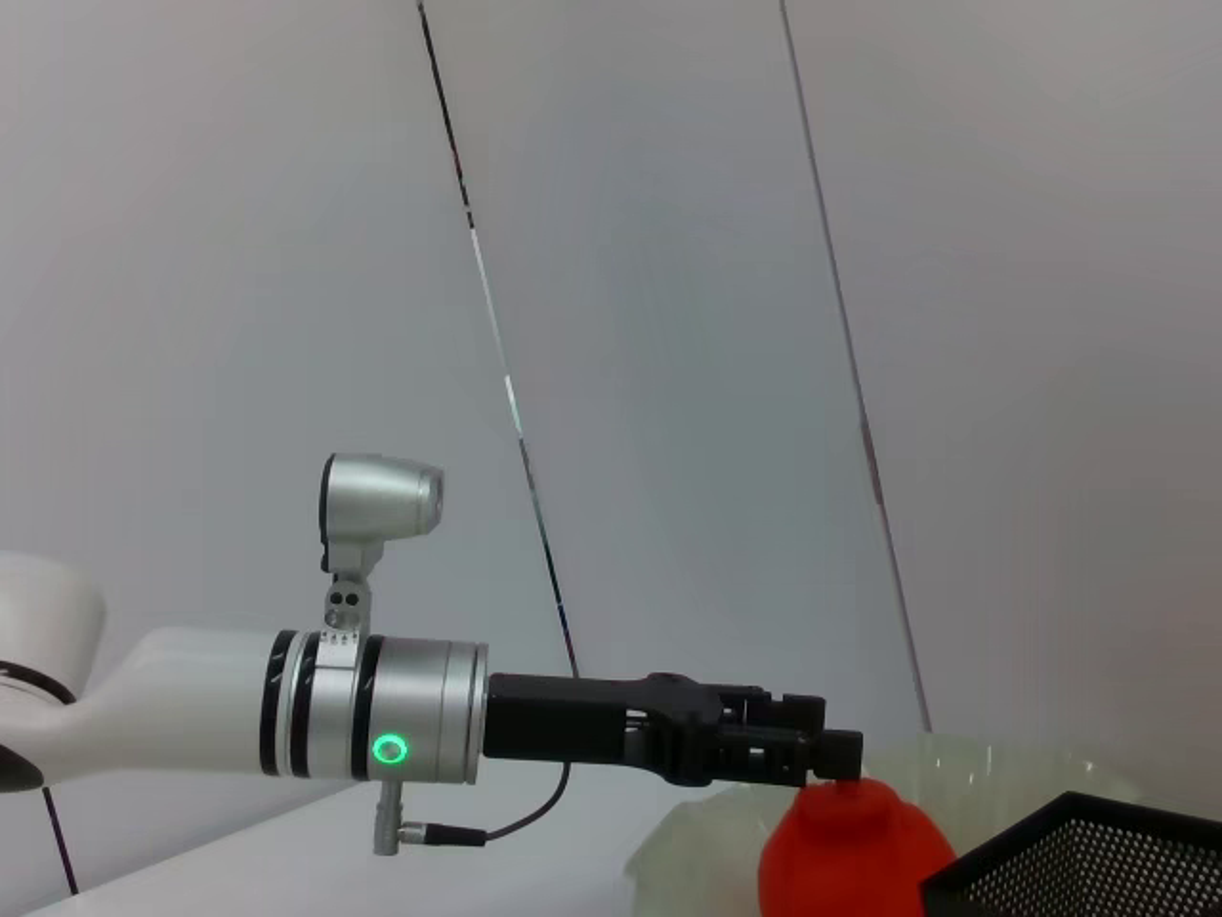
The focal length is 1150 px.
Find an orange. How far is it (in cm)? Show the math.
Position in the image: (850, 853)
Edges: (764, 848), (951, 848)
Size in pixels = 951 - 764 = 187 px
Actual size ~ 7.7 cm
Depth = focal length * actual size / size in pixels = 1150 * 7.7 / 187 = 47.4 cm
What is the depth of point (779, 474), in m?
0.698
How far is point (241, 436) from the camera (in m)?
0.861
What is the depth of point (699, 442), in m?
0.759
